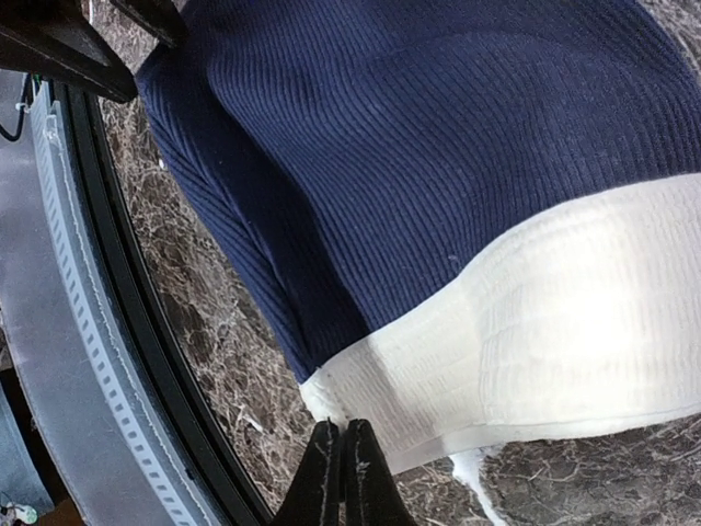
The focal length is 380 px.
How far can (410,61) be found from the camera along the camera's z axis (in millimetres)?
89

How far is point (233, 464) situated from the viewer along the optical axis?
172 millimetres

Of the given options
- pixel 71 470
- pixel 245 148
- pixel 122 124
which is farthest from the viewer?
pixel 71 470

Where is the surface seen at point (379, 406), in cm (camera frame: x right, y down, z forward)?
(1.1, 3.9, 9.6)

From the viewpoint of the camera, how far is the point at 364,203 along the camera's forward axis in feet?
0.327

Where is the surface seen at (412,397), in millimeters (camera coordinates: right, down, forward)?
(19, 36, 94)

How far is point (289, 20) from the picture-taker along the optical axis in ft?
0.353

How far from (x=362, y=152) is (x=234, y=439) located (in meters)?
0.149

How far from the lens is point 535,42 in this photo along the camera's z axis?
0.236 feet

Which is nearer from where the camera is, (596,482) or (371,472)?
(371,472)

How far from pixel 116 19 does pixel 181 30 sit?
154mm

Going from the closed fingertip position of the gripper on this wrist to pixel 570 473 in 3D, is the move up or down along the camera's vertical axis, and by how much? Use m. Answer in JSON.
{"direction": "down", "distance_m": 0.018}

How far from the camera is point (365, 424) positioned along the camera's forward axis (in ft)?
0.295

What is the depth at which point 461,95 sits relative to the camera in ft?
0.271

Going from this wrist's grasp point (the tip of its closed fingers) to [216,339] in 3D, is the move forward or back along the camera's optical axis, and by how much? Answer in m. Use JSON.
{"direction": "forward", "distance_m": 0.069}

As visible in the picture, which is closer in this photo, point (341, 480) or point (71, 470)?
point (341, 480)

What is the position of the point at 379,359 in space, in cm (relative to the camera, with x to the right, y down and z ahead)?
(1.1, 2.6, 9.9)

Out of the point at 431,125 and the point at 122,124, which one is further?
the point at 122,124

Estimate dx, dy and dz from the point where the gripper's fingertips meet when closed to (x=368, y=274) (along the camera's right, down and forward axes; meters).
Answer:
(0.007, -0.049, 0.007)

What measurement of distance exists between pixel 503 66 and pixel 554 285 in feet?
0.180

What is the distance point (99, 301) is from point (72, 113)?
148mm

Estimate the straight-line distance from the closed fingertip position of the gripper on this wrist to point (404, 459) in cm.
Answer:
1.9

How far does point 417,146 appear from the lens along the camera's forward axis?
0.295 ft

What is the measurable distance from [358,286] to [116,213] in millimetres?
171

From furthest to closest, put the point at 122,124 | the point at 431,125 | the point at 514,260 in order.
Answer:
the point at 122,124, the point at 431,125, the point at 514,260

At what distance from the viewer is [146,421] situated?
20.6 cm

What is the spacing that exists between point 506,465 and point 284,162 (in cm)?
12.3
